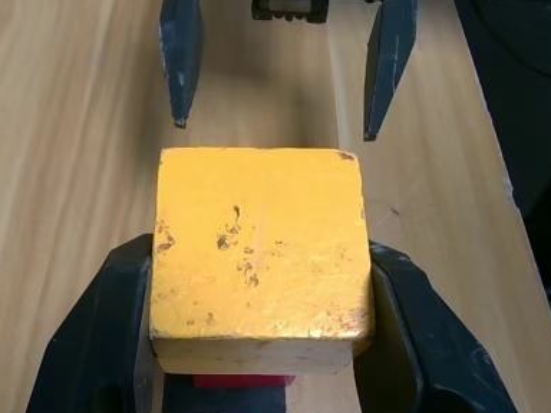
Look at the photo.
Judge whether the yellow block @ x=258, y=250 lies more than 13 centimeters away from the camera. nope
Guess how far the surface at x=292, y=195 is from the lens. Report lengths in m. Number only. 0.11
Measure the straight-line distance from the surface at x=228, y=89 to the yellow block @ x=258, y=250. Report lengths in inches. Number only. 10
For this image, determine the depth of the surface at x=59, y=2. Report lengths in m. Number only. 0.36
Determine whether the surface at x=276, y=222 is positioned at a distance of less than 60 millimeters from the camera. nope
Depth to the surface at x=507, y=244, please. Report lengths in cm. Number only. 29
